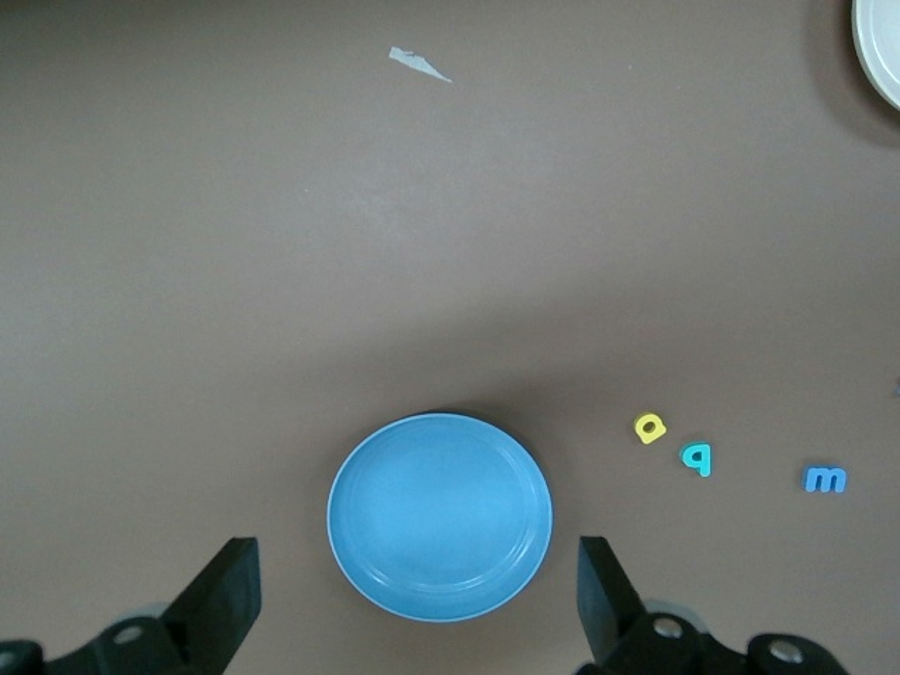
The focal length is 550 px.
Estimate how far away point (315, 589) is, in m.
0.513
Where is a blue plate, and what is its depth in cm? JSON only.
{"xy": [442, 512], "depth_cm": 49.5}
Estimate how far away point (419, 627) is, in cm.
52.2
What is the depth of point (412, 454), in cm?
48.6
